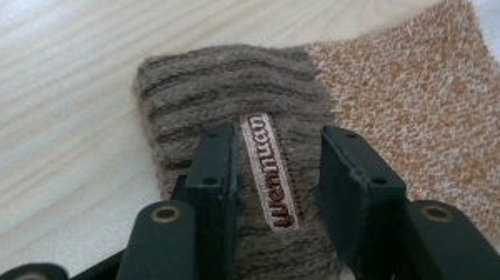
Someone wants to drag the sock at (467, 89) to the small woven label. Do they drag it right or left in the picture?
left
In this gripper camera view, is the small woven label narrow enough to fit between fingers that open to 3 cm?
yes
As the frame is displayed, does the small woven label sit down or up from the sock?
down
